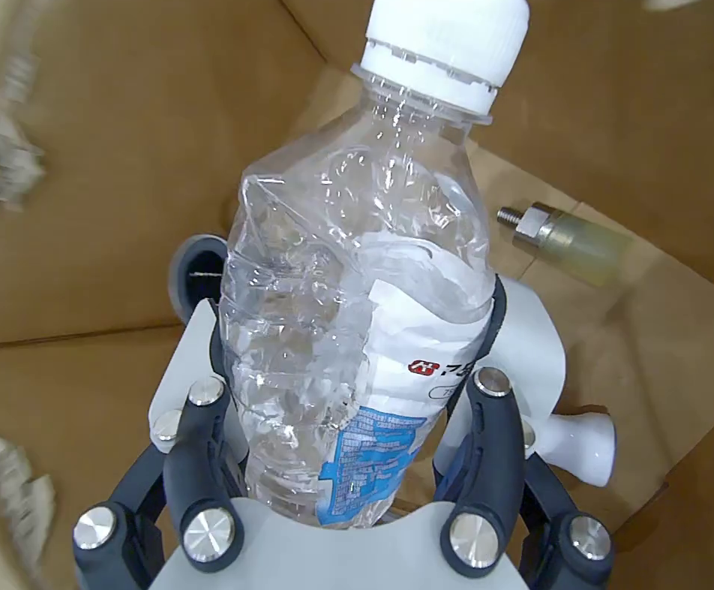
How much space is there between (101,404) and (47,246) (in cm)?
8.4

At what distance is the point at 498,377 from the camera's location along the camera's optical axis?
8.4 cm

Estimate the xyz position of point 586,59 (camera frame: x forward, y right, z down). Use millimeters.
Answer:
(89, 58, -60)

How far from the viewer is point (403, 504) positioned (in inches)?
8.40

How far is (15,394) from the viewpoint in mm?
158

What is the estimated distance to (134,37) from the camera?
0.14 metres

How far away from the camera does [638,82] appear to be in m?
0.08

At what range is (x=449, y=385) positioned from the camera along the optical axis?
9.4 centimetres

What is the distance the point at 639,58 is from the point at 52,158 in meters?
0.20

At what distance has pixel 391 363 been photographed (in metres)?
0.09

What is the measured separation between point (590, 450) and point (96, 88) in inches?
10.18

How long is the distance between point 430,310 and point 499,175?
145mm

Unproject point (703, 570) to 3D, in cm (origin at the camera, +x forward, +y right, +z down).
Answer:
(11.5, 12.2, 9.7)

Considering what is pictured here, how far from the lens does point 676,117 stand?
86 millimetres

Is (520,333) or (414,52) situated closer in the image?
(414,52)

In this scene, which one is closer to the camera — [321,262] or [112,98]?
[321,262]

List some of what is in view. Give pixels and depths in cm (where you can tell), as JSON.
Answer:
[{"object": "small metal threaded fitting", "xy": [563, 239], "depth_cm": 16.5}, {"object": "crumpled clear plastic bottle", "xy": [361, 281]}]

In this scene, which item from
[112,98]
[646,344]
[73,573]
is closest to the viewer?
[73,573]
